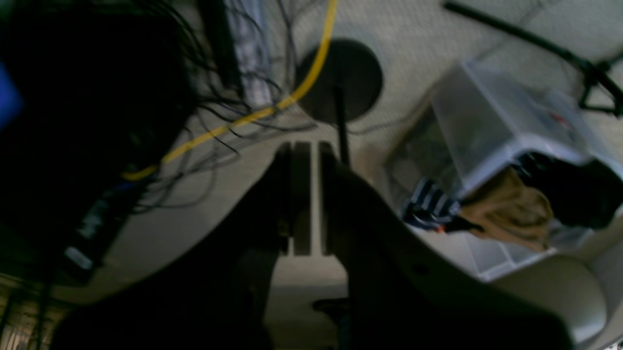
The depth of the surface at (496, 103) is 479 mm.
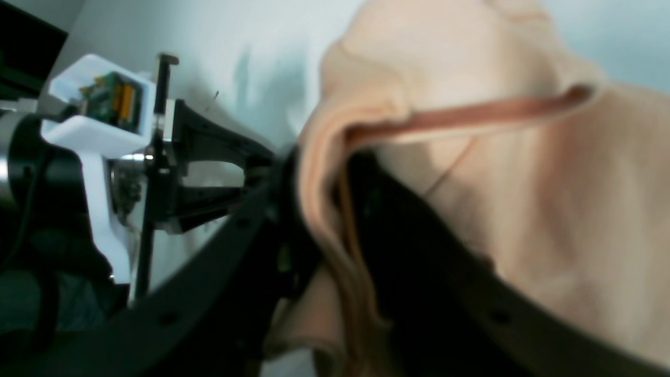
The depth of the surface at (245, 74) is 330 mm.
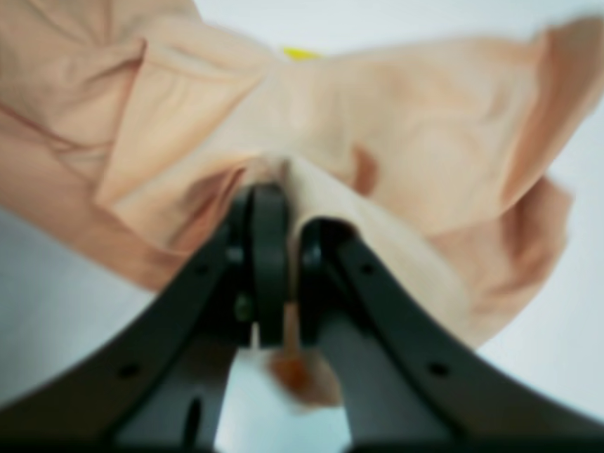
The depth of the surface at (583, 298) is 278 mm.
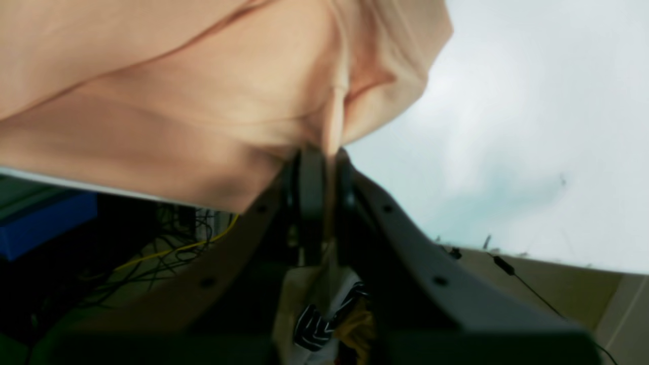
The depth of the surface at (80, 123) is 117 mm.
